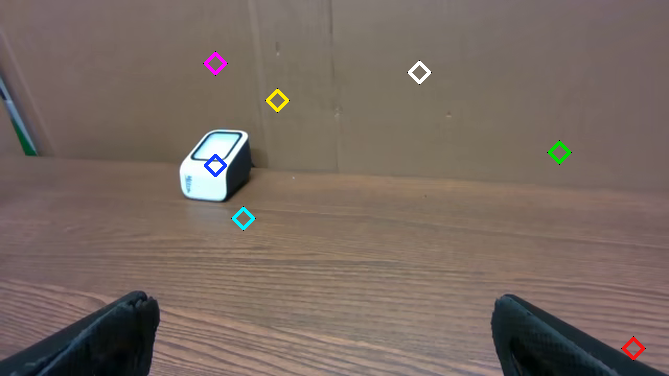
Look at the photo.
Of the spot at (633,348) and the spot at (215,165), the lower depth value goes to the spot at (633,348).
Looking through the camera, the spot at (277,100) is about 64 cm away.
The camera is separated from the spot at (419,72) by 55 cm.
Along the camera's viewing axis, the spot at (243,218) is 52 cm out.
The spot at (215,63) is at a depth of 64 cm.
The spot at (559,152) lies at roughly 54 cm from the camera.
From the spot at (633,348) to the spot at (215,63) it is 70 cm.
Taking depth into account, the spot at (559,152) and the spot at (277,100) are 49 cm apart.
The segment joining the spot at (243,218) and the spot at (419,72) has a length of 36 cm.
